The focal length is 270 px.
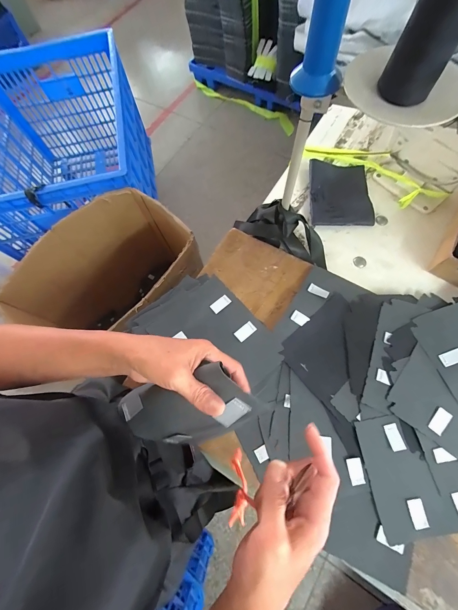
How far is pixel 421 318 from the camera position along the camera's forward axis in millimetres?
471

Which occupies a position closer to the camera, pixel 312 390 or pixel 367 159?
pixel 312 390

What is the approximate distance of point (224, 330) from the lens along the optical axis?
0.467 m

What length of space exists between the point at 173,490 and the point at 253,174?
1950mm

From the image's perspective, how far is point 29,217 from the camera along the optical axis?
3.422ft

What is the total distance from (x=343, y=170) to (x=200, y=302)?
467 millimetres

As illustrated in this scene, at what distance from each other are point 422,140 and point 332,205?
0.621ft

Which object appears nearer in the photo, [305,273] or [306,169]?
[305,273]

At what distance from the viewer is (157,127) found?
2.065m

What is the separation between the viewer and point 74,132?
5.883ft

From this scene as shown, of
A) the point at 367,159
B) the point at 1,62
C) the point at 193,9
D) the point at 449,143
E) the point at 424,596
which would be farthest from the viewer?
the point at 193,9

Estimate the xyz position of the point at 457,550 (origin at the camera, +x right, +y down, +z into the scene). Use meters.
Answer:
(0.324, 0.348, 0.376)

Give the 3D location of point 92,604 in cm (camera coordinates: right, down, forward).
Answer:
(-8.2, 18.1, 16.0)

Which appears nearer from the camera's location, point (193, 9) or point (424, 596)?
point (424, 596)

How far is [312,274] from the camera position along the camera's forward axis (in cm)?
51.7

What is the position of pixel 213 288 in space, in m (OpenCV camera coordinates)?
(-0.029, -0.031, 0.494)

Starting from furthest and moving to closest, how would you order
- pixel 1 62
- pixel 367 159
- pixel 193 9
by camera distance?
pixel 193 9
pixel 1 62
pixel 367 159

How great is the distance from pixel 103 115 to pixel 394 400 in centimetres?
212.0

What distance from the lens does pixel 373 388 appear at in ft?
1.421

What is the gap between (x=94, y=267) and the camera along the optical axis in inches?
43.14

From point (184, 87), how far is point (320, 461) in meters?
2.744

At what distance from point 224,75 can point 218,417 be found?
2212 millimetres

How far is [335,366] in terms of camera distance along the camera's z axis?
1.489ft
